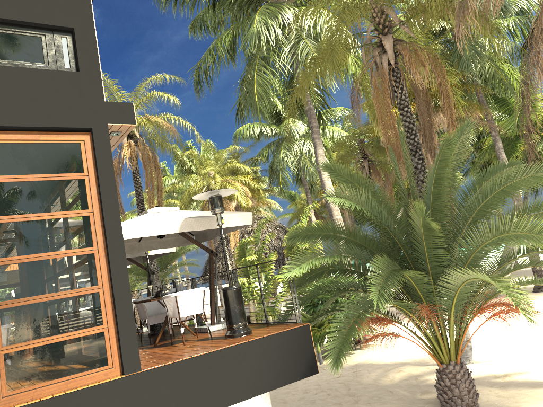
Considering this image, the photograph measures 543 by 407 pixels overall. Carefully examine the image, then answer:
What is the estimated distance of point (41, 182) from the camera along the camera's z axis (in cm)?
536

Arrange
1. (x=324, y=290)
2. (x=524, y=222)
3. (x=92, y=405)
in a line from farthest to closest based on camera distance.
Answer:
(x=324, y=290)
(x=524, y=222)
(x=92, y=405)

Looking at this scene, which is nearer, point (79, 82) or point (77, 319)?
point (77, 319)

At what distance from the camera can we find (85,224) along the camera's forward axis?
18.1 ft

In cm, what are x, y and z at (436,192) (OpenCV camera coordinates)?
(255, -4, 727)

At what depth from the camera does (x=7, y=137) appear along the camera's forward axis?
5251mm

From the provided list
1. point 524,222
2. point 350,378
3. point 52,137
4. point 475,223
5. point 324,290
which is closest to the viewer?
point 52,137

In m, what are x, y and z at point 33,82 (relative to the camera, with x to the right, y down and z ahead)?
(-2.78, -1.31, 5.48)

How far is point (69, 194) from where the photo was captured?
5.50 m

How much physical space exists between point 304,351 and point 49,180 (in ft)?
13.3

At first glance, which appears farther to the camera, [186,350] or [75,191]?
[186,350]

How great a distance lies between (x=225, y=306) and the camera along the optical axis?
6835mm

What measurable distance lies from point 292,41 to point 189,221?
1024 cm

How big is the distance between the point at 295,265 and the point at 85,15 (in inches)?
177

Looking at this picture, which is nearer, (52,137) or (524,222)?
(52,137)

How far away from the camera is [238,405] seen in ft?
20.3

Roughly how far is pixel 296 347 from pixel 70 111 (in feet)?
14.1

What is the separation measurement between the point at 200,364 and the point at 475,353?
23.1 ft

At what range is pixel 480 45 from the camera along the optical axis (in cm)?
1965

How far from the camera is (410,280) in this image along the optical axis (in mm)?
7063

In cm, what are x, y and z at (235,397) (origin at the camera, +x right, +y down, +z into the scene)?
(-45, 257, 594)

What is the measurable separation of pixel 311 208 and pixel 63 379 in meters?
12.8

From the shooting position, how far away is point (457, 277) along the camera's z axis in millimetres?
6607
